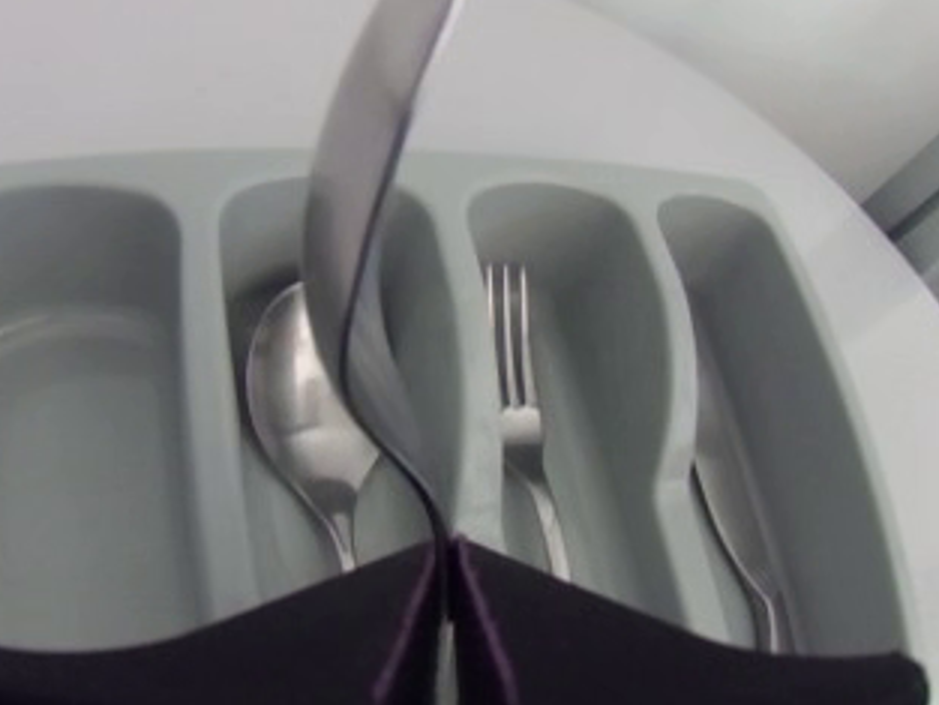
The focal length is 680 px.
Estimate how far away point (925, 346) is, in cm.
33.2
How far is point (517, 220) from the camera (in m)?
0.20
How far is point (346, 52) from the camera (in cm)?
27.9
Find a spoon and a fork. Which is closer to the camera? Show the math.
Spoon: pixel (319, 451), depth ≈ 18.3 cm
Fork: pixel (505, 277), depth ≈ 21.7 cm
Compare the depths: 18.3 < 21.7
Closer to the camera: spoon
